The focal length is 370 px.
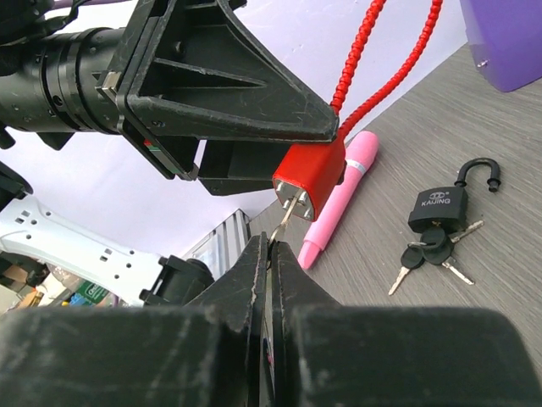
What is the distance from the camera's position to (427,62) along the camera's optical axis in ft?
2.293

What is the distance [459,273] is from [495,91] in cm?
28.6

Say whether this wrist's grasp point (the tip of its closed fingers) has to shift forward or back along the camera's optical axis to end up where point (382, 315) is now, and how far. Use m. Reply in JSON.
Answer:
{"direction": "back", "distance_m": 0.116}

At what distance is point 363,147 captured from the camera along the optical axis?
21.78 inches

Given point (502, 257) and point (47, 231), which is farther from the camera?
point (47, 231)

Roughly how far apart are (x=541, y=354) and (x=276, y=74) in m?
0.288

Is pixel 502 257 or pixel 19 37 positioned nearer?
pixel 19 37

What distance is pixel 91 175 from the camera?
2.325ft

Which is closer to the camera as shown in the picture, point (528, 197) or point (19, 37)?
point (19, 37)

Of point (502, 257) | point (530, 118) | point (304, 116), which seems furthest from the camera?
point (530, 118)

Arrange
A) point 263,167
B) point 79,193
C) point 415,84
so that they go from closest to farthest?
point 263,167 → point 415,84 → point 79,193

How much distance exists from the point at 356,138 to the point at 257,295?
1.692 ft

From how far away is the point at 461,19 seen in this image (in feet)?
2.192

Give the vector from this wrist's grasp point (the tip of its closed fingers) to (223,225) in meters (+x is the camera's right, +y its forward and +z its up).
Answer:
(-0.102, 0.640, -0.031)

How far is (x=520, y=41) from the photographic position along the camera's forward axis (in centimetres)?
42.8

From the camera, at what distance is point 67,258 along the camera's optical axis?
42.8 cm

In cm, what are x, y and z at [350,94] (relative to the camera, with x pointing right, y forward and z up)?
(15.4, 70.7, 21.1)

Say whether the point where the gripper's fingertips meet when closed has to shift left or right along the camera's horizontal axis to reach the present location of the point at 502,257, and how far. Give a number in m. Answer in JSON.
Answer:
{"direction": "right", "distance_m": 0.219}

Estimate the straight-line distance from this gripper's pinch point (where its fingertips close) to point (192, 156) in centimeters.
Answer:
7.6

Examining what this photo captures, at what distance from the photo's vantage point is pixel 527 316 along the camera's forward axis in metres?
0.293

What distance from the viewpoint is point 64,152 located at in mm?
679

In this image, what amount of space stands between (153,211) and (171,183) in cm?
7.7

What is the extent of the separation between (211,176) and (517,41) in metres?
0.439

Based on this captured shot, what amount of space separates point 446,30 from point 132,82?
2.315 ft

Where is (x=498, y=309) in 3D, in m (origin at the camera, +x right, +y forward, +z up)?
(0.197, 0.311, -0.092)

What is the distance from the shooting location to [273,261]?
11.6 centimetres

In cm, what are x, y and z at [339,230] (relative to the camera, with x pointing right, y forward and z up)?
(9.8, 52.5, -3.8)
